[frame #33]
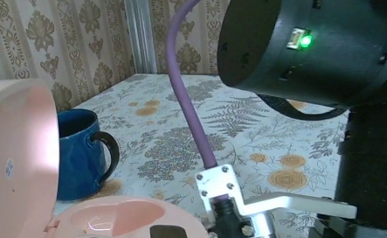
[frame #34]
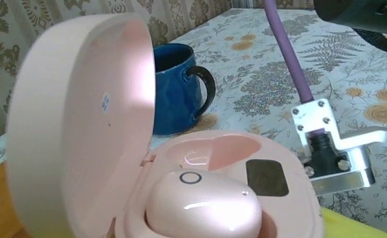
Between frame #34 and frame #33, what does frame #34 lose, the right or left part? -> right
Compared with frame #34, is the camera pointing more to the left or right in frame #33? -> right
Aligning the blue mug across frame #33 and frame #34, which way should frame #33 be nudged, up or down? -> up
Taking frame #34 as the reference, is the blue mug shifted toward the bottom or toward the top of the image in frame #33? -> toward the bottom
